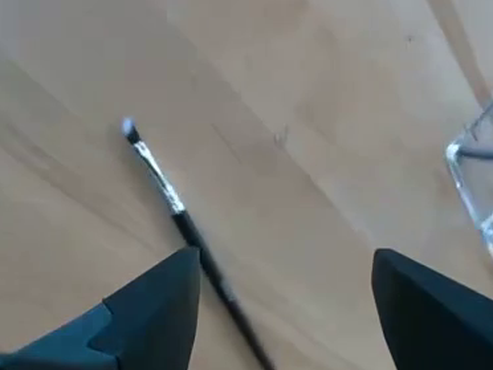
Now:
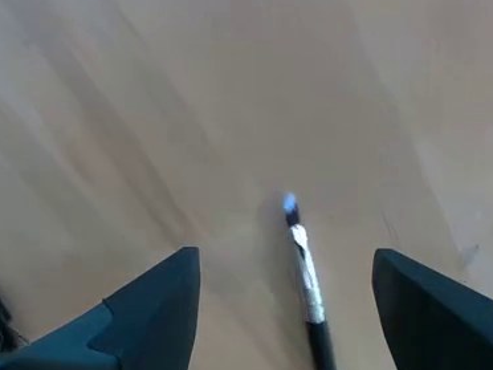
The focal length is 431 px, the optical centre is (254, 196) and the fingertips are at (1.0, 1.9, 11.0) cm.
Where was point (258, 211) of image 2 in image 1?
[105, 137]
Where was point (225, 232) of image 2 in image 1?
[84, 160]
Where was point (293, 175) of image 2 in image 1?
[126, 106]
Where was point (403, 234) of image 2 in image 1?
[227, 130]
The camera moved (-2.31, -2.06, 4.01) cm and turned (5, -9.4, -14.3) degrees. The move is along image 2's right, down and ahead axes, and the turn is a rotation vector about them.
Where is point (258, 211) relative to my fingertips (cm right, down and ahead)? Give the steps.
In image 1: (105, 137)
Lens distortion: small
With the camera's turn undone = (105, 137) rotated by (-5, 9.4, 14.3) degrees = (194, 152)
Parallax in x = 194 - 258 = -64 px
Pixels from centre = 194 - 254 = -60 px
Depth = (focal length × move right - pixels from centre × move ahead) / parallax = (431 × (-2.31) - (-60) × 4.01) / (-64) = (-995.61 - (-240.6)) / (-64) = -755.01 / (-64) = 11.8 cm
Right of the camera = (x - centre x) × depth / focal length = (258 - 254) × 11.8 / 431 = 0.1 cm
Down from the camera = (y - centre y) × depth / focal length = (211 - 196) × 11.8 / 431 = 0.4 cm
Offset = (right, down, depth) - fingertips = (0.1, 0.4, 11.8) - (1.0, 1.9, 11.0) = (-0.9, -1.5, 0.8) cm
If I closed now, would that point be between the fingertips? maybe
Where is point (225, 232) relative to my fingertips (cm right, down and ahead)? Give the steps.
In image 1: (84, 160)
Lens distortion: small
With the camera's turn undone = (84, 160) rotated by (-5, 9.4, 14.3) degrees = (170, 168)
Parallax in y = 168 - 232 = -64 px
Pixels from centre = 168 - 196 = -28 px
Depth = (focal length × move down - pixels from centre × move ahead) / parallax = (431 × (-2.06) - (-28) × 4.01) / (-64) = (-887.86 - (-112.28)) / (-64) = -775.58 / (-64) = 12.1 cm
Right of the camera = (x - centre x) × depth / focal length = (225 - 254) × 12.1 / 431 = -0.8 cm
Down from the camera = (y - centre y) × depth / focal length = (232 - 196) × 12.1 / 431 = 1.0 cm
Offset = (right, down, depth) - fingertips = (-0.8, 1.0, 12.1) - (1.0, 1.9, 11.0) = (-1.8, -0.9, 1.1) cm
If I closed now, would that point be between the fingertips? maybe
